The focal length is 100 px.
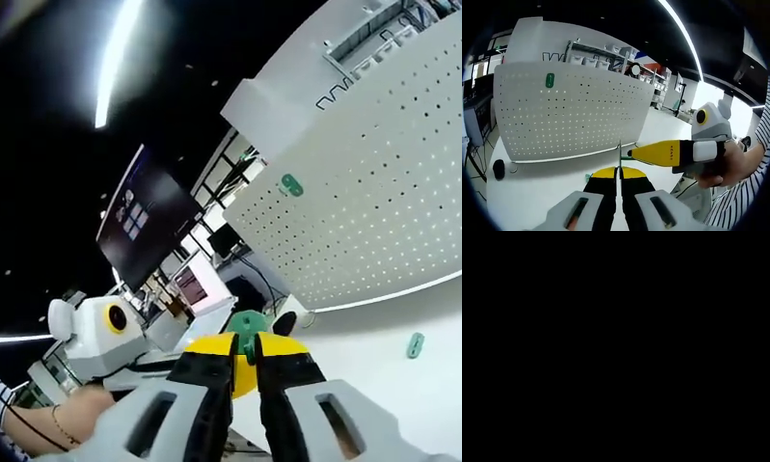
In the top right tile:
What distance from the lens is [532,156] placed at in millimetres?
281

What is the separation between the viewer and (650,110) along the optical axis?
1.690 metres

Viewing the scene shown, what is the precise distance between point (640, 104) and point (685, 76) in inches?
221.01

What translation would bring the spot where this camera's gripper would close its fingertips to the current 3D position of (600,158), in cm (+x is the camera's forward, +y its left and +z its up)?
(32.1, 7.4, -13.3)

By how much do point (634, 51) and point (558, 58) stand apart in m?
2.178

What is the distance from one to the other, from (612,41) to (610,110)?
3153 millimetres

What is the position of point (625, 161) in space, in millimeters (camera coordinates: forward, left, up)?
(459, -41, -206)

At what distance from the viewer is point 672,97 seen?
182.07 inches

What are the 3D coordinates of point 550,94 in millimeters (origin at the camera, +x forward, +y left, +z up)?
(254, 201, 74)

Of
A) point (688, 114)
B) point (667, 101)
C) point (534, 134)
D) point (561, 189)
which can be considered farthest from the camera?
point (667, 101)

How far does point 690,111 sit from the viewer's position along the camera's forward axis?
9.993 feet

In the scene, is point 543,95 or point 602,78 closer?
point 543,95

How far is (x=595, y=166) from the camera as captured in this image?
39.1cm

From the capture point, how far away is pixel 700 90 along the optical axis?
151.85 inches

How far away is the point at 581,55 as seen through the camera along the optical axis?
2241mm

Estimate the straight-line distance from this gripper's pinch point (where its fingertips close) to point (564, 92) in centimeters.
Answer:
26.0

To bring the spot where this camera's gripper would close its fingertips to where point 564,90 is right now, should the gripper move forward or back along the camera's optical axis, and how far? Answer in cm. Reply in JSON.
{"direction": "forward", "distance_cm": 15.2}

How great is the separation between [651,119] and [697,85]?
16.691 ft

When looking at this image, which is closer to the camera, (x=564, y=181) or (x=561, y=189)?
(x=561, y=189)

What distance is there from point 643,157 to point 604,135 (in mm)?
375

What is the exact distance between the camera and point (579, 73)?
0.281 metres

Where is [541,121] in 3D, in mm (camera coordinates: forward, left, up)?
(267, 248, -9)

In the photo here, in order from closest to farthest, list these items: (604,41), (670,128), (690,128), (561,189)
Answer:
(561,189)
(670,128)
(690,128)
(604,41)

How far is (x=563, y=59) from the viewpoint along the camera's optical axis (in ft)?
6.727

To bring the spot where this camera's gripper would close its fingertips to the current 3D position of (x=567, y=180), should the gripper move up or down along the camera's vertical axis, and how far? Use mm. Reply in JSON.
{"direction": "down", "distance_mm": 170}

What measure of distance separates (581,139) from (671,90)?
5.443 meters

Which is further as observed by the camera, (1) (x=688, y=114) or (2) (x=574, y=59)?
(1) (x=688, y=114)
